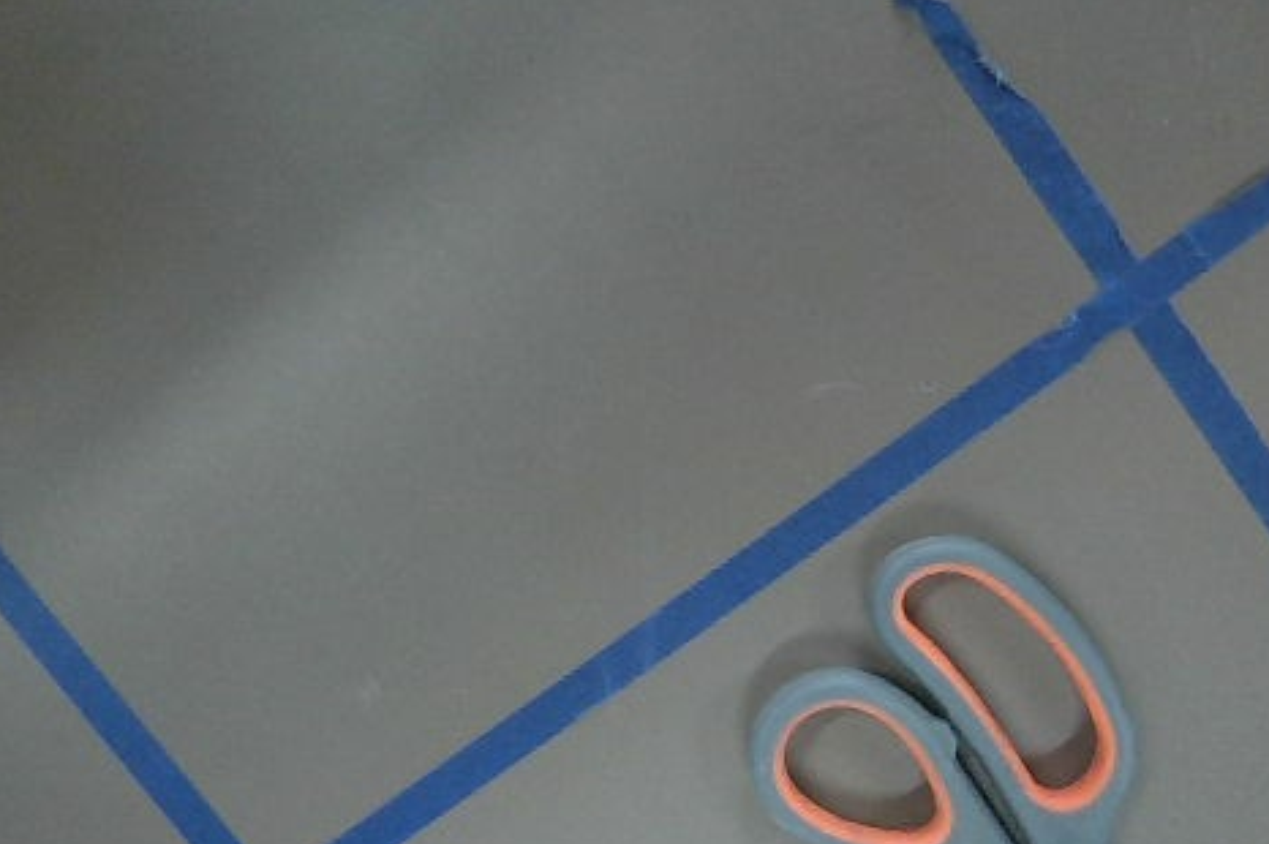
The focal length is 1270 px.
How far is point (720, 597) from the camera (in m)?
0.28
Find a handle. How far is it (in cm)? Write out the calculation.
Location: (1066, 823)
Endpoints: (984, 774), (1115, 686)
Span in pixels = sqrt((1115 - 984)^2 + (774 - 686)^2) = 158 px
True span: about 3.4 cm
Depth = focal length * true span / span in pixels = 1270 * 3.4 / 158 = 27.3 cm
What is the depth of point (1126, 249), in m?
0.27
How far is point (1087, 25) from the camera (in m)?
0.26
